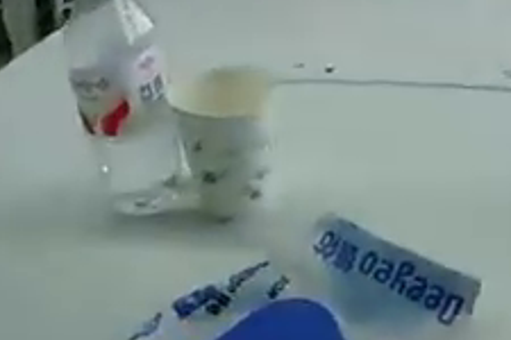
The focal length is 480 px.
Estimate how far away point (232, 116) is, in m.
0.252
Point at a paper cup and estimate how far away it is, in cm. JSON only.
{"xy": [221, 107], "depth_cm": 26.8}
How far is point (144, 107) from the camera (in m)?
0.268
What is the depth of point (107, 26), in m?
0.242
